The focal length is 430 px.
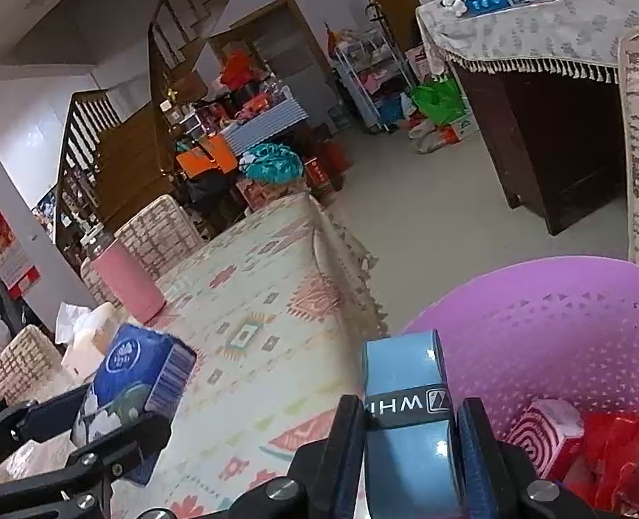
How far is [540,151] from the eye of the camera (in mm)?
1340

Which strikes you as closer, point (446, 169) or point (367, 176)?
point (446, 169)

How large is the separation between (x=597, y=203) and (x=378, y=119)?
9.181 ft

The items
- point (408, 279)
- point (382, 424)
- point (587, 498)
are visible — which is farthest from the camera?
point (408, 279)

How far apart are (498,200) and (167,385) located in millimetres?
2000

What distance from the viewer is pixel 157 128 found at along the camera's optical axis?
310.0 cm

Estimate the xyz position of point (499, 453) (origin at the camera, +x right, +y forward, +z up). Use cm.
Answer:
(3.9, 8.1, -4.3)

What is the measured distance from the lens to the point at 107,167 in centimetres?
416.1

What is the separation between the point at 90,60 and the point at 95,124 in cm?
97.7

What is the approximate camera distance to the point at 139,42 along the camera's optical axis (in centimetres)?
453.2

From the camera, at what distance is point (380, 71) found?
3.806 meters

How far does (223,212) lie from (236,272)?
2505 millimetres

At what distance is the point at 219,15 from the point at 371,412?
17.473ft

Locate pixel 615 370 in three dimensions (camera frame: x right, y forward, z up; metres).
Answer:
(0.222, 0.259, -0.083)

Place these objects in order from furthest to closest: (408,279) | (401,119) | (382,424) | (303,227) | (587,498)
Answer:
(401,119), (408,279), (303,227), (587,498), (382,424)

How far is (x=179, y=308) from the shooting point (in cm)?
65.4

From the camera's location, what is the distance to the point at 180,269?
85.0 cm

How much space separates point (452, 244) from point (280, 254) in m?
1.408

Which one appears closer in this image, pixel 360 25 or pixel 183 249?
pixel 183 249

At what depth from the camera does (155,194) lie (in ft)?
12.548

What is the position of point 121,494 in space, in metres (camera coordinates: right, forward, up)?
(-0.210, 0.345, -0.220)

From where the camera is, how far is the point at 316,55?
15.293ft

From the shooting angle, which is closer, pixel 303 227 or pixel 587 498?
pixel 587 498
